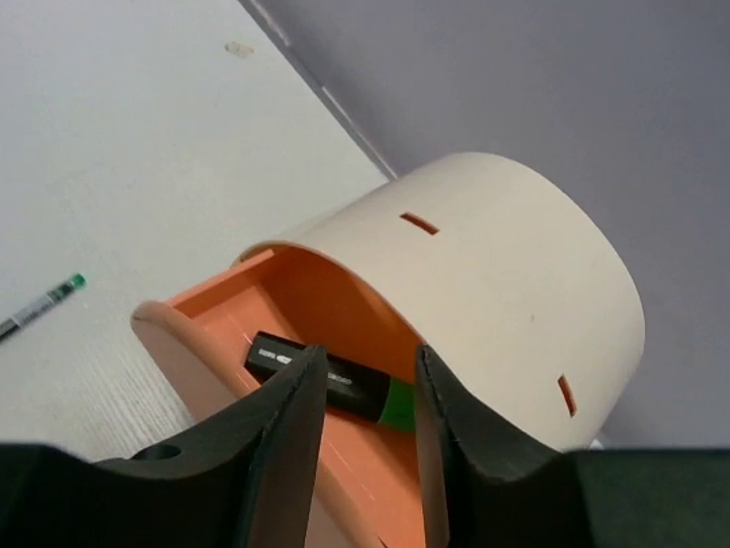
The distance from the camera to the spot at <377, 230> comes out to 26.8 centimetres.
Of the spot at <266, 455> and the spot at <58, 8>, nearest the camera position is the spot at <266, 455>.
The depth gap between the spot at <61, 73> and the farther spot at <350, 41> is 9.9 centimetres.
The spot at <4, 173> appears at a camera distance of 46.2 centimetres.
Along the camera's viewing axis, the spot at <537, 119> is 50.4 centimetres out.
